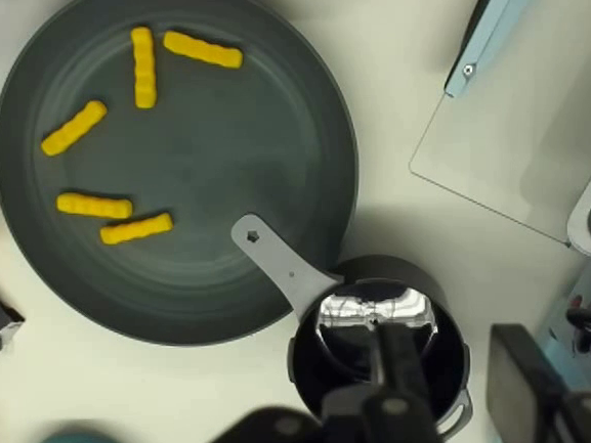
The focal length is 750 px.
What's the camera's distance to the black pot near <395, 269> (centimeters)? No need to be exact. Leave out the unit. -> 52
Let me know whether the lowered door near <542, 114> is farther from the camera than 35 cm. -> yes
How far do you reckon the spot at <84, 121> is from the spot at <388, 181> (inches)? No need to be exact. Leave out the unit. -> 9
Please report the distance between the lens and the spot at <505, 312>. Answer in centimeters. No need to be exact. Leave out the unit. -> 56
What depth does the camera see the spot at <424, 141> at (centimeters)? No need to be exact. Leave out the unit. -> 53
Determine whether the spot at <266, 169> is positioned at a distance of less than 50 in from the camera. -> yes
